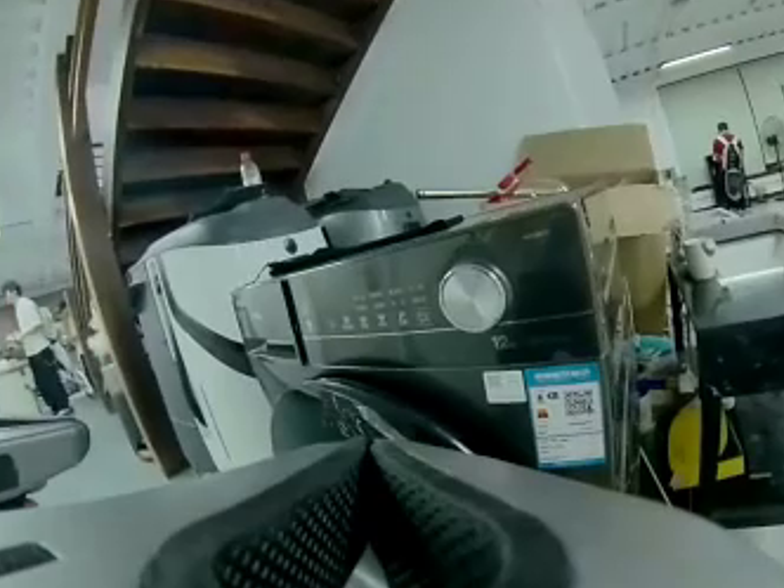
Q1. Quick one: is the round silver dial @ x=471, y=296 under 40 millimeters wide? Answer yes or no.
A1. no

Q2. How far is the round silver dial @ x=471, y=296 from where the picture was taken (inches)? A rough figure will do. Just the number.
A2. 13

